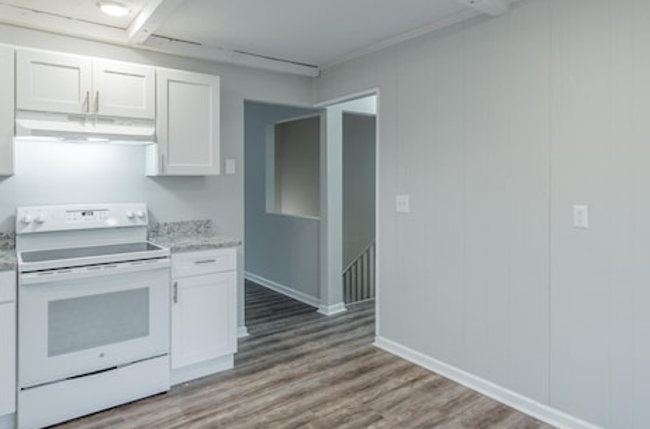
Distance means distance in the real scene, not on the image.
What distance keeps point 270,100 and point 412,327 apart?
2318 mm

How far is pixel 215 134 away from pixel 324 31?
1.14 m

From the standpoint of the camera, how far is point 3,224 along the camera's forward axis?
9.92 ft

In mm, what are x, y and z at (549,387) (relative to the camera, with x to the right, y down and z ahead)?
(1274, 975, 2499)

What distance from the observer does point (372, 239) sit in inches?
212

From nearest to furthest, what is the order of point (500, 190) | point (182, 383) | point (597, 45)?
point (597, 45) < point (500, 190) < point (182, 383)

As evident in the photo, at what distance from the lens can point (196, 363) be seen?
3206mm

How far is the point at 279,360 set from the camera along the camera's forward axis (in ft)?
11.4

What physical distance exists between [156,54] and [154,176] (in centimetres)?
95

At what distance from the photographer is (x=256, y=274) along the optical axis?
19.4 ft

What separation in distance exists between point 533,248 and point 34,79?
316cm

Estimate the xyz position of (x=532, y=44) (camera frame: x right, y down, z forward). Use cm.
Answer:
(120, -98, 242)

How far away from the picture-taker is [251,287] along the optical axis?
18.7 feet

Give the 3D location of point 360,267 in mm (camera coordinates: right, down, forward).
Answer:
(421, 599, 5096)

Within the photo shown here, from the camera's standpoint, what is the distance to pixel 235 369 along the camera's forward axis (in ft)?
11.0

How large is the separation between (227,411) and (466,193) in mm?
1997

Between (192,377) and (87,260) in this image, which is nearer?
(87,260)

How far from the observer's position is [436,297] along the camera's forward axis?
3.17 m

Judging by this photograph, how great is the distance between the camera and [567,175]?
231 centimetres

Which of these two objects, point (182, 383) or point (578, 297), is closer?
point (578, 297)

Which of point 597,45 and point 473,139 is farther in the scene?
point 473,139

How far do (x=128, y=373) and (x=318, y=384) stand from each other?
3.88ft

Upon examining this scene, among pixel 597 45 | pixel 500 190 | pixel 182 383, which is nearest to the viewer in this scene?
pixel 597 45
